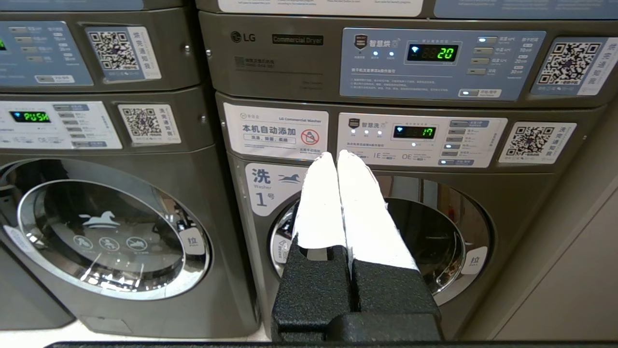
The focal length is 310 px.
1. How far is the spot at pixel (93,238) from me, looking through this camera?
1. 22.2 cm 2. 83.1 cm 3. 42.9 cm 4. 11.4 cm
2
2. How far is the spot at pixel (529,326) from me, looking through this camera?
1. 196.4 cm 2. 20.9 cm 3. 93.0 cm 4. 44.1 cm
3
3. How far is the dryer at pixel (299,63) from me, looking through this camera?
1. 96.4 cm 2. 48.7 cm
2
4. How far is the spot at pixel (396,193) from me, looking through this camera?
1. 64.4 cm 2. 30.9 cm
1
